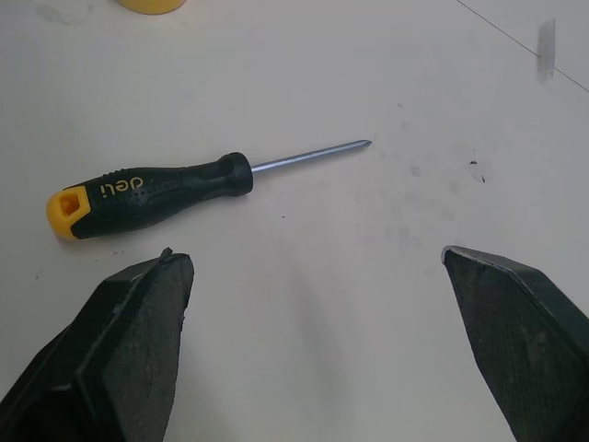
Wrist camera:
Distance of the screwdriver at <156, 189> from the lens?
15.1 centimetres.
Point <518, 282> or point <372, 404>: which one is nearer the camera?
Going with point <518, 282>.
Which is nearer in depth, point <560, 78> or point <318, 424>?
The closer one is point <318, 424>.
